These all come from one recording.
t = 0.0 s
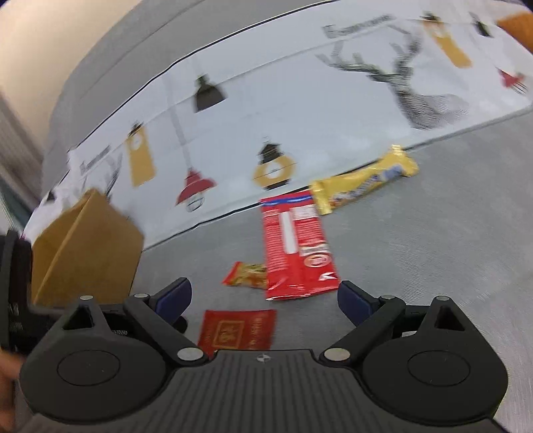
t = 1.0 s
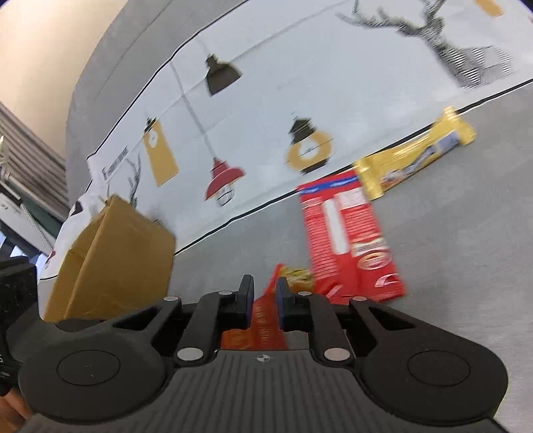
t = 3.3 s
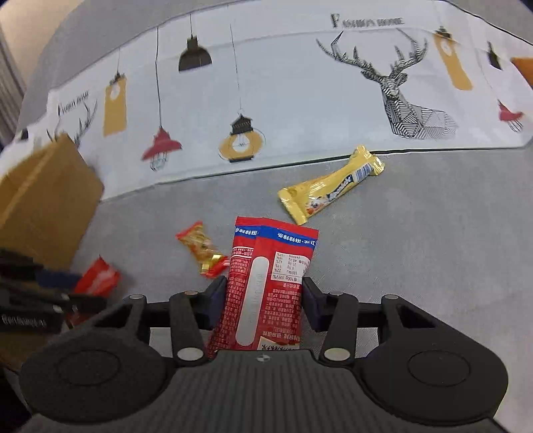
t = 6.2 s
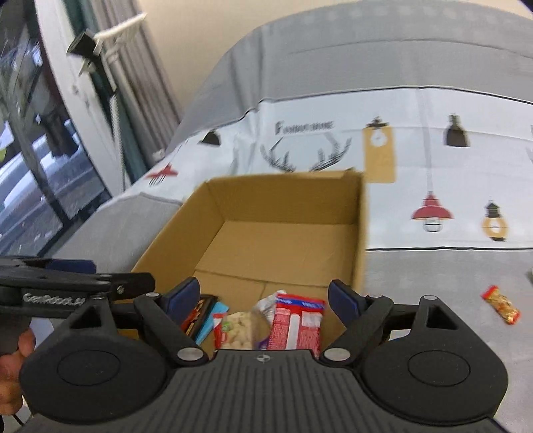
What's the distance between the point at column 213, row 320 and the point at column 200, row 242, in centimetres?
16.0

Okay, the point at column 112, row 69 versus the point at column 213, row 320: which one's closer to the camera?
point at column 213, row 320

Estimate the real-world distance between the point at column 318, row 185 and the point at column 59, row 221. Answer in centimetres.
258.7

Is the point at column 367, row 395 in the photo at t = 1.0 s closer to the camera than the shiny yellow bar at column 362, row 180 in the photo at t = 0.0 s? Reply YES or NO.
YES

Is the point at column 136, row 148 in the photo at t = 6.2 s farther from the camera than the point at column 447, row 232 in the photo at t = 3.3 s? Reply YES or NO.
YES

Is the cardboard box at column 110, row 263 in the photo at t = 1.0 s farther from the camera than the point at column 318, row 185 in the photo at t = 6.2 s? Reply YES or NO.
NO

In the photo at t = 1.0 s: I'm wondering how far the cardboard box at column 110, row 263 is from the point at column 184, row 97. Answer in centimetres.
27.9

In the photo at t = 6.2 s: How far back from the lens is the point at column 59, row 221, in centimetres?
185.8

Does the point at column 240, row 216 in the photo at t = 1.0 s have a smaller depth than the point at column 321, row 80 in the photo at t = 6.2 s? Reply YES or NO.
YES

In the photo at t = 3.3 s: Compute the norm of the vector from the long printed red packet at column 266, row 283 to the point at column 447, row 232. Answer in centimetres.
18.3

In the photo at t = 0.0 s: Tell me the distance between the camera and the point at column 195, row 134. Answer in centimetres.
39.0

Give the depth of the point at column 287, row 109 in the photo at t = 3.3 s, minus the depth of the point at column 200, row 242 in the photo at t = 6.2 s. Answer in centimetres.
-11.6

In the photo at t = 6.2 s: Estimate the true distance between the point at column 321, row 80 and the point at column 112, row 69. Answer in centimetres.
65.6

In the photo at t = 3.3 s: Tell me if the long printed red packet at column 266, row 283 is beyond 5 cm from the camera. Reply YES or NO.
YES

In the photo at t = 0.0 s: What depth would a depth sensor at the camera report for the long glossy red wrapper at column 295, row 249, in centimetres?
23.5

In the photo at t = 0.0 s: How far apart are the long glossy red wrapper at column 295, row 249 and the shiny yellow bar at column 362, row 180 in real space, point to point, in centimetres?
10.6

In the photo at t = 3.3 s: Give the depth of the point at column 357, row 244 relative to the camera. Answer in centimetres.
21.1

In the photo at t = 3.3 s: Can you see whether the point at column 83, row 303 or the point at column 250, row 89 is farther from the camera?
point at column 250, row 89

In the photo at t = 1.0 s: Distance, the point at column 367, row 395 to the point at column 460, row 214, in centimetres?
16.8

